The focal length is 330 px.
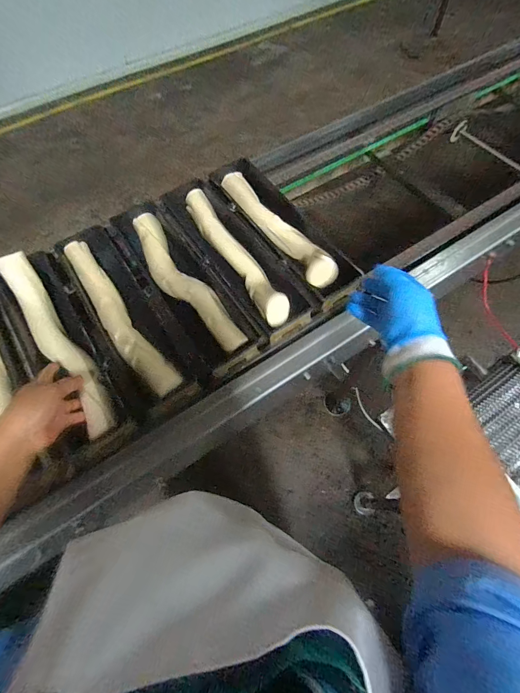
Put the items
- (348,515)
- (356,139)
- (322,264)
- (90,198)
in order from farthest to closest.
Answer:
(90,198) > (348,515) > (356,139) > (322,264)

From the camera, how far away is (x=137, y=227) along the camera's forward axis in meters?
0.657

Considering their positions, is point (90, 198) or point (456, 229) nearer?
point (456, 229)

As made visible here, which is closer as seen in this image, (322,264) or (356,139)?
(322,264)

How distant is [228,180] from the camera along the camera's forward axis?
2.306 feet

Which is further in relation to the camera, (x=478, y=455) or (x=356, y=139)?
(x=356, y=139)

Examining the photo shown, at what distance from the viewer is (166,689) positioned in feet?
0.535

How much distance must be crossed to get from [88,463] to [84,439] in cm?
3.6

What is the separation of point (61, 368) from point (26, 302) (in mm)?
170

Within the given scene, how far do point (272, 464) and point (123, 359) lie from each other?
3.169 feet

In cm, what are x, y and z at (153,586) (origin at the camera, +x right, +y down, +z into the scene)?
(-7.6, 17.2, 23.8)

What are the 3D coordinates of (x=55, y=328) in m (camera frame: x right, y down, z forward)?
(-0.357, -0.031, 0.577)

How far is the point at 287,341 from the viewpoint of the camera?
56.5 centimetres

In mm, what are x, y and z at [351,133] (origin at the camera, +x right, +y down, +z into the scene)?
(228, -533, 830)

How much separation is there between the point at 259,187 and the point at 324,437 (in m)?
0.977

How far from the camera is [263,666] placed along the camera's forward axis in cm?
16.4

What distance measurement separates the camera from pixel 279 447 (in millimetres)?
1361

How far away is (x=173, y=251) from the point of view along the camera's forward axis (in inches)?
27.08

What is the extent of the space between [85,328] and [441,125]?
111.8 centimetres

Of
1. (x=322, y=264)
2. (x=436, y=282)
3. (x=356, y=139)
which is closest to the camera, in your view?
(x=322, y=264)

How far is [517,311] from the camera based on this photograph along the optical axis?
70.25 inches

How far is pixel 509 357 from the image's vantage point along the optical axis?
0.629 meters

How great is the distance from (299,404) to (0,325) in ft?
3.537
